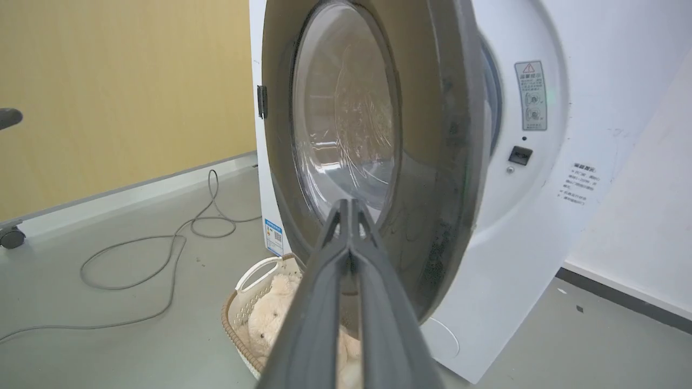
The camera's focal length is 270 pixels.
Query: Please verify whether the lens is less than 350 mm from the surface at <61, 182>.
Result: no
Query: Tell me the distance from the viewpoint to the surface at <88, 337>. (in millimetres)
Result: 542 mm
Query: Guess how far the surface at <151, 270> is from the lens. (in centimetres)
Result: 71.9 cm
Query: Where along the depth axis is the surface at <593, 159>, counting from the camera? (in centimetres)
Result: 28.3 cm
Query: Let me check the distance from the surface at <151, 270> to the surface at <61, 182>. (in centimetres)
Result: 42.8 cm
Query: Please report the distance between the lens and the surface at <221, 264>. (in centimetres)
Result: 76.5 cm
